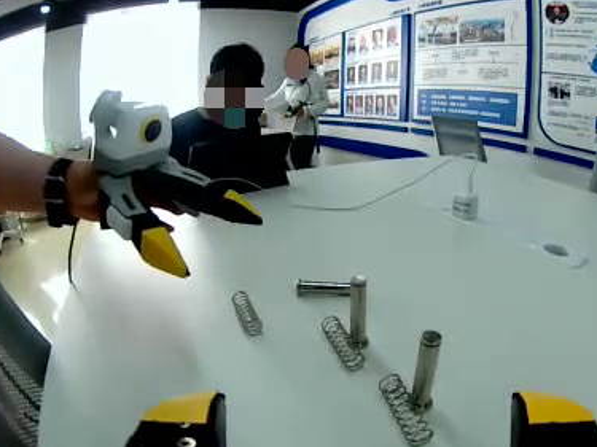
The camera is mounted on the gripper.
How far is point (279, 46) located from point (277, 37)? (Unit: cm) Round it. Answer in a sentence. Going straight from point (279, 46) to point (277, 37) covers 15 cm.
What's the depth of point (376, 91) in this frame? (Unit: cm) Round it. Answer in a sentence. The range from the camera to point (376, 91) is 318 cm.
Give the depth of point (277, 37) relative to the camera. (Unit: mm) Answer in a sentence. The camera is separated from point (277, 37) by 4375 mm.
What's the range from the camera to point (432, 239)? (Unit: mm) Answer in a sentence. Relative to the camera, point (432, 239) sits at a depth of 429 mm.
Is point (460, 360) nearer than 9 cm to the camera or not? No.
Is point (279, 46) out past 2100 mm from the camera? Yes.
